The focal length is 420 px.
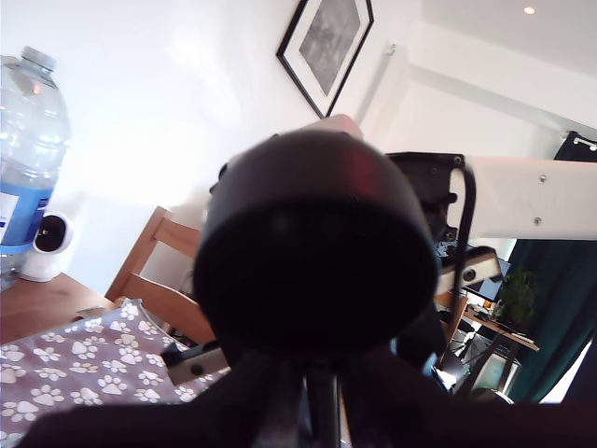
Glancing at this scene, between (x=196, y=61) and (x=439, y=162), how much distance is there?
111.4cm

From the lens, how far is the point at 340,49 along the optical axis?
6.799 feet

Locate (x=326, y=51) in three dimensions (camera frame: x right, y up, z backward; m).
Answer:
(0.101, 0.815, -1.948)

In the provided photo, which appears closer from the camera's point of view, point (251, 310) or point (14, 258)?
point (251, 310)

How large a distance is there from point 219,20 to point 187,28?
0.137 metres

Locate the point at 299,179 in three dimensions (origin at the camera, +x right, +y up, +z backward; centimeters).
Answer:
(-0.1, 0.8, -7.0)

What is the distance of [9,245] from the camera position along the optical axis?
1.921 feet

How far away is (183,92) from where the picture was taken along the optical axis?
1212 mm

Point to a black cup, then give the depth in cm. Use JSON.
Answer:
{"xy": [317, 243], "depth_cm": 7.2}

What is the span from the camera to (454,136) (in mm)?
3238

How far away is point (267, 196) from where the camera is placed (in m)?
0.069

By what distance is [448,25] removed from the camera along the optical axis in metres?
3.040

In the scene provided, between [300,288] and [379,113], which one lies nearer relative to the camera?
[300,288]

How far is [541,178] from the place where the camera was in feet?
0.958

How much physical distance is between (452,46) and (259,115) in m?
2.134

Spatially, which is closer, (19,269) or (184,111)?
(19,269)

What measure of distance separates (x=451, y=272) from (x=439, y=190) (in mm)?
87

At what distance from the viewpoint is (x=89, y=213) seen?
3.515ft
